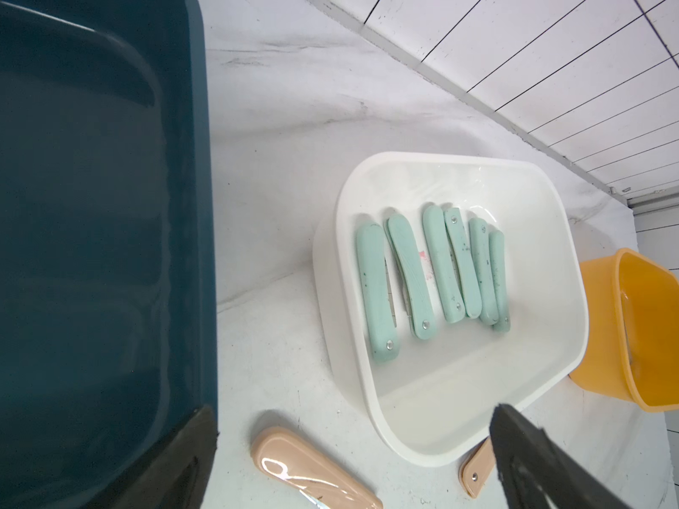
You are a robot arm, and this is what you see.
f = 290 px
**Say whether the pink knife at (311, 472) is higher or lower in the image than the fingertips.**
Lower.

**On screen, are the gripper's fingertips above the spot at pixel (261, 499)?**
Yes.

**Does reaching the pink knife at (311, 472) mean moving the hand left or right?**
left

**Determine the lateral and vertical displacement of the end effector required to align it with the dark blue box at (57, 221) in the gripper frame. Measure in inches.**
left by 5.3 / up by 1.6

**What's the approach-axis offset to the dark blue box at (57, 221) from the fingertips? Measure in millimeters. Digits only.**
64

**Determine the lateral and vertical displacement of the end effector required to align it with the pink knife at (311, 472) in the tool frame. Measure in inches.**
left by 0.8 / down by 3.6

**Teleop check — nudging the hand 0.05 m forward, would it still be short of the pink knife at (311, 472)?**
No.

